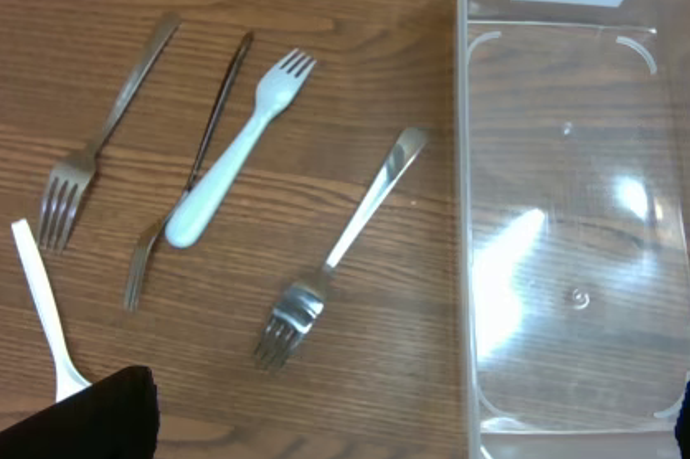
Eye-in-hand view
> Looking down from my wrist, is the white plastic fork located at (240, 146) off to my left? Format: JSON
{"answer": true}
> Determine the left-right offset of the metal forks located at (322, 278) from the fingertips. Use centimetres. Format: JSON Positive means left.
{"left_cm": 6.3}
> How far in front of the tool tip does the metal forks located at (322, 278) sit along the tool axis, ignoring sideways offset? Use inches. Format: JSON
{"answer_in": 8.6}
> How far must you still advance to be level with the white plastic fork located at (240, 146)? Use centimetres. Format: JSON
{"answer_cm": 27.0}
